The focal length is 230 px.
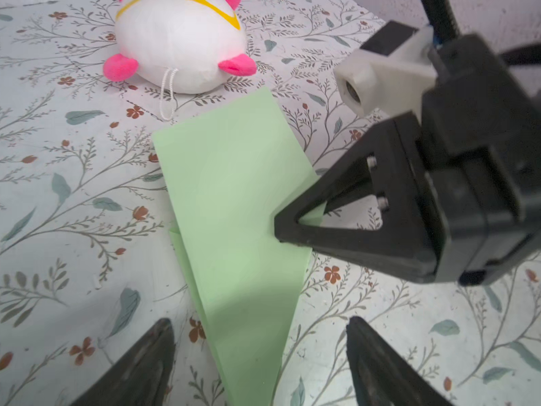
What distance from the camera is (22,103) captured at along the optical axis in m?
0.205

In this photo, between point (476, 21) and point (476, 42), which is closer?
point (476, 42)

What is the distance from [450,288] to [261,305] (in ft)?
0.554

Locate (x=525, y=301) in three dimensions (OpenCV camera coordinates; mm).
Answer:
(222, 80, 207)

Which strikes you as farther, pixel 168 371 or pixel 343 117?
pixel 343 117

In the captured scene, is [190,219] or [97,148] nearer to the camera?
[190,219]

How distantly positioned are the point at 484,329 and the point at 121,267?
28.2cm

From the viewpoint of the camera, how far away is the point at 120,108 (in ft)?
0.734

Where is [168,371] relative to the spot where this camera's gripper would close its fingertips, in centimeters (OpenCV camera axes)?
(-3.6, 1.2, -0.6)

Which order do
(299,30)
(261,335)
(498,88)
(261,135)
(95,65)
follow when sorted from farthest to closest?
(299,30)
(95,65)
(261,135)
(261,335)
(498,88)

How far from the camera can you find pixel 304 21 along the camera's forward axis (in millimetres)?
386

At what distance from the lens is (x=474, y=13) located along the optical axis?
405 millimetres

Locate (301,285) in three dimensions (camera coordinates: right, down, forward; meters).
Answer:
(0.020, 0.051, 0.151)

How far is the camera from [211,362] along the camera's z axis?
0.142 meters

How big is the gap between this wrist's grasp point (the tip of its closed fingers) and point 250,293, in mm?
50

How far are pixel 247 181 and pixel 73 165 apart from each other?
0.152m

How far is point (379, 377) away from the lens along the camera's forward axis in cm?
7.3

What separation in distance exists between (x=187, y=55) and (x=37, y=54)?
0.190 metres

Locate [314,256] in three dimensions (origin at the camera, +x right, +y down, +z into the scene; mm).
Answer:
(36, 41, 189)

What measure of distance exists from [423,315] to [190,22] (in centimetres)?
29.2

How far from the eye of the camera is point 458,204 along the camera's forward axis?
0.211ft

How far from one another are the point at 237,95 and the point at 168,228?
168 millimetres

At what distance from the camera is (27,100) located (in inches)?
8.16

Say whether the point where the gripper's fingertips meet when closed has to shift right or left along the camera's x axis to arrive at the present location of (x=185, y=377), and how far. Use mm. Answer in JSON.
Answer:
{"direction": "left", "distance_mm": 47}

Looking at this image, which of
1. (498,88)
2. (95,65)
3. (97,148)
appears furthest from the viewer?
(95,65)

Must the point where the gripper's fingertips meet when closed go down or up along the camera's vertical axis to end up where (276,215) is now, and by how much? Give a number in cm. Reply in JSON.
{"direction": "up", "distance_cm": 4.3}

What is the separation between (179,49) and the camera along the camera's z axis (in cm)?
19.0
